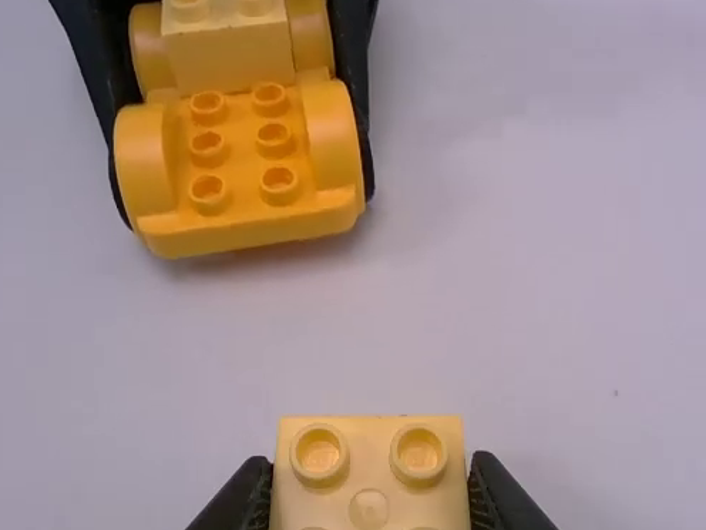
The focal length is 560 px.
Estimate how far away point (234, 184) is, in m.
0.13
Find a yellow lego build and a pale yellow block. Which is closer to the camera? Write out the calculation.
Yellow lego build: pixel (369, 517), depth ≈ 8.8 cm
Pale yellow block: pixel (227, 34), depth ≈ 13.8 cm
Comparison: 8.8 < 13.8
Answer: yellow lego build
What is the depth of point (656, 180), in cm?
16.1
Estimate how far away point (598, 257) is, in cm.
14.5
